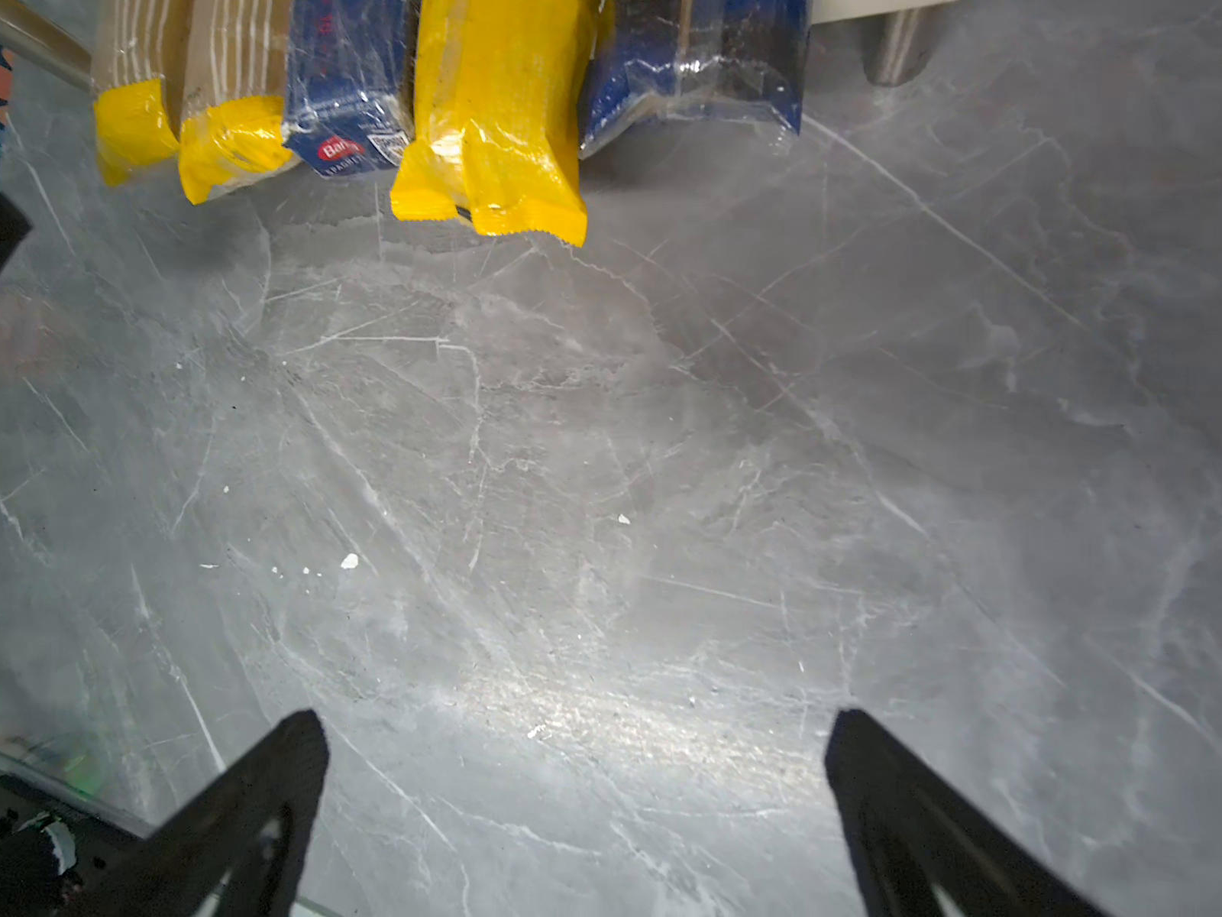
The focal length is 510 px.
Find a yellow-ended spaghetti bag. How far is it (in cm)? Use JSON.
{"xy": [502, 52], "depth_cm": 19.0}
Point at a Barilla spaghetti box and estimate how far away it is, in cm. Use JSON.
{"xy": [349, 97], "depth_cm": 20.9}
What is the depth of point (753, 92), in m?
0.18
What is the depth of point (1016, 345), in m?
0.21
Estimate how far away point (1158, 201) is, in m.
0.20
